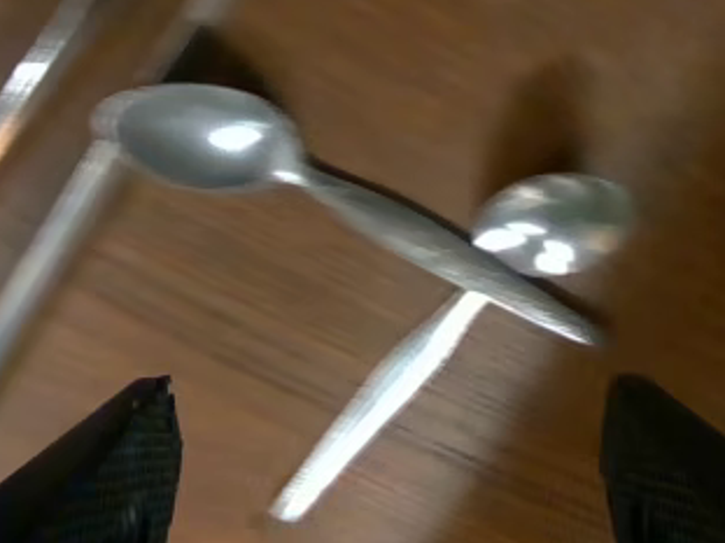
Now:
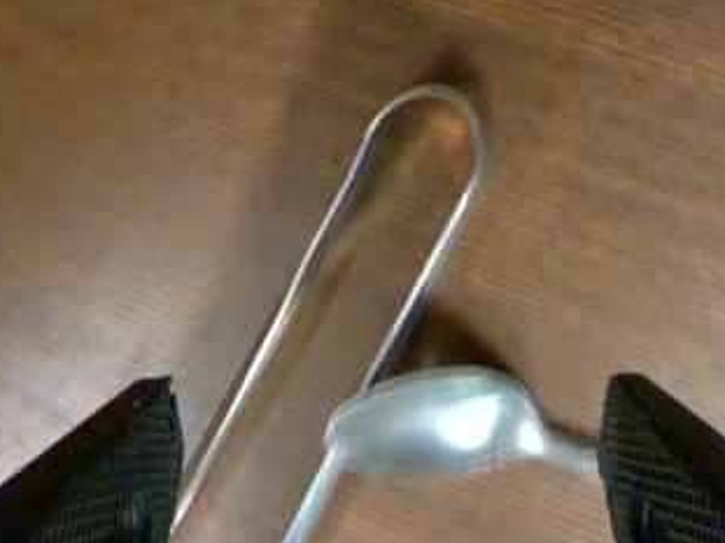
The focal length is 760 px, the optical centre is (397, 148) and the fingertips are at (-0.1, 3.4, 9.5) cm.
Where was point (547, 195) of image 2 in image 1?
out of view
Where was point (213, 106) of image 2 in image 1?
out of view
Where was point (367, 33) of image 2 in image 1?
out of view
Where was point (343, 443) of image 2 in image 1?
[114, 139]
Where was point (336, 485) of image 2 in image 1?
[103, 201]
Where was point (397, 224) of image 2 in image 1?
out of view
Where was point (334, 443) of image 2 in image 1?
[104, 135]
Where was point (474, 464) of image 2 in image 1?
[234, 183]
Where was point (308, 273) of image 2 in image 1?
out of view
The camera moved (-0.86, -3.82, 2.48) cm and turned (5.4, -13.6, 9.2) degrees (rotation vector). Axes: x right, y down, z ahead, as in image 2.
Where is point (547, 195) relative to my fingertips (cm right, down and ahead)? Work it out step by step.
Same point in image 1: out of view, so can't triangulate
Depth by eye: about 14.6 cm
Right of the camera = (x - centre x) * depth / focal length = (547 - 397) * 14.6 / 760 = 2.9 cm
Down from the camera = (y - centre y) * depth / focal length = (195 - 148) * 14.6 / 760 = 0.9 cm
Offset = (right, down, depth) - fingertips = (2.9, 0.9, 14.6) - (-0.1, 3.4, 9.5) = (3.0, -2.5, 5.1) cm
Between the fingers? no
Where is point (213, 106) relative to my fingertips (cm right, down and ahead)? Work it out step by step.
Same point in image 1: out of view, so can't triangulate
Depth by eye: about 15.6 cm
Right of the camera = (x - centre x) * depth / focal length = (213 - 397) * 15.6 / 760 = -3.8 cm
Down from the camera = (y - centre y) * depth / focal length = (106 - 148) * 15.6 / 760 = -0.9 cm
Offset = (right, down, depth) - fingertips = (-3.8, -0.9, 15.6) - (-0.1, 3.4, 9.5) = (-3.7, -4.3, 6.1) cm
Between the fingers? no
